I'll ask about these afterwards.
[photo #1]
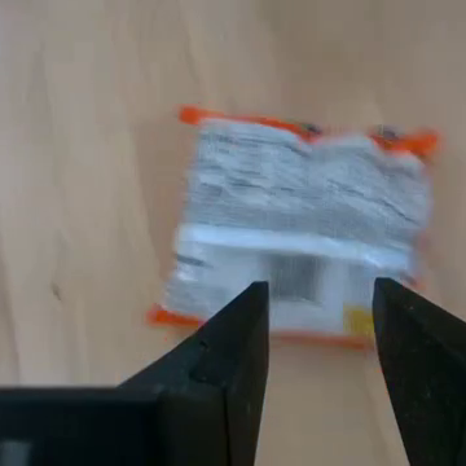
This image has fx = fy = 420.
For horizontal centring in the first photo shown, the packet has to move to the left.
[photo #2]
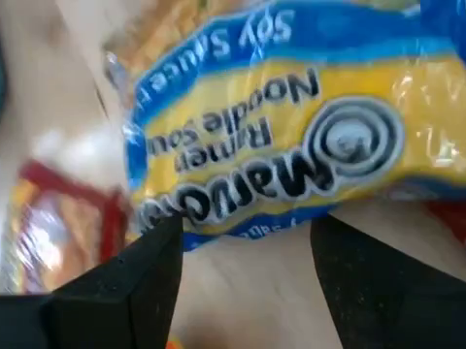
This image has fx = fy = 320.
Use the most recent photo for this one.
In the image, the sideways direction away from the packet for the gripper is left.
